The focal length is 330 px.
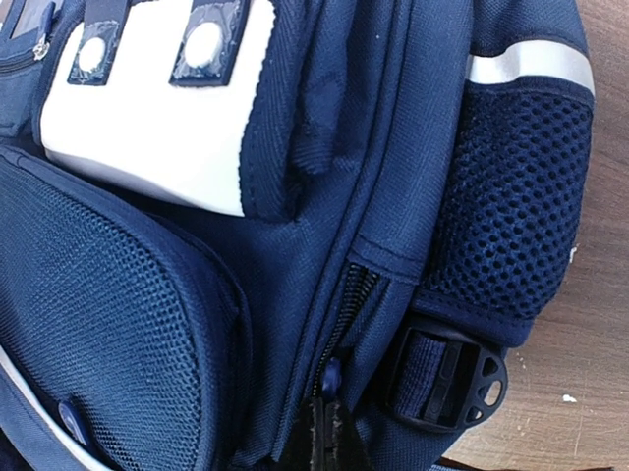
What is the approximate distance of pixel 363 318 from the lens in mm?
87

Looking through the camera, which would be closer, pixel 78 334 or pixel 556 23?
pixel 556 23

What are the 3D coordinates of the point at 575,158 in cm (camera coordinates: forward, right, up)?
(6.7, 6.6, 1.9)

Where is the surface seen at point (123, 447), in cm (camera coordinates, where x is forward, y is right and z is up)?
(8.3, -6.6, -7.3)

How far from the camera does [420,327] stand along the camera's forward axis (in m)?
0.086

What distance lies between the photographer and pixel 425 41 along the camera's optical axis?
0.076m

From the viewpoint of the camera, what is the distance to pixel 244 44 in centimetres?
7.4

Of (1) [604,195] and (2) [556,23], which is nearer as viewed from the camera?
(2) [556,23]

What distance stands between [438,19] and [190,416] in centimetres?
12.5

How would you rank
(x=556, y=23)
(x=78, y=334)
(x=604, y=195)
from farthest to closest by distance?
(x=604, y=195), (x=78, y=334), (x=556, y=23)

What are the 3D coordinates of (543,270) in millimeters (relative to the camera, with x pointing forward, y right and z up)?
(73, 58, -10)

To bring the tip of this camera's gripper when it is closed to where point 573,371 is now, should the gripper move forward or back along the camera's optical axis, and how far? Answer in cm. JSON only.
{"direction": "forward", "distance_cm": 2.2}

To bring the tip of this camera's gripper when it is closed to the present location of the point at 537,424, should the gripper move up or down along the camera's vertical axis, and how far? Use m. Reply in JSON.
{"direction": "down", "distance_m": 0.037}

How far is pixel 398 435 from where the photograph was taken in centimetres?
8.5

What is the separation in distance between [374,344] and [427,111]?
6.4 centimetres

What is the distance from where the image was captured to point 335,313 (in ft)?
0.283

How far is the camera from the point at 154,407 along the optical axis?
0.251 ft

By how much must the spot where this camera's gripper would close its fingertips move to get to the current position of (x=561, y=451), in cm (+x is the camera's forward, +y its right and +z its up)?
(2.1, 12.3, -5.8)

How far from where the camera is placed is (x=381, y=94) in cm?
7.9

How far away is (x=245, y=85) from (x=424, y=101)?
0.148 feet

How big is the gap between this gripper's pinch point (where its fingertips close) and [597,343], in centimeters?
13.0

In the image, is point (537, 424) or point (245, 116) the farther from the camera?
point (537, 424)

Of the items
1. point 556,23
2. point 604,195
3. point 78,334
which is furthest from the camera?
point 604,195

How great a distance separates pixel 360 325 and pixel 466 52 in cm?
8.1

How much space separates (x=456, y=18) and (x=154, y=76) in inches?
3.56

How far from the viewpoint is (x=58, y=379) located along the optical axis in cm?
9.2

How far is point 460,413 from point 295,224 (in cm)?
7.0
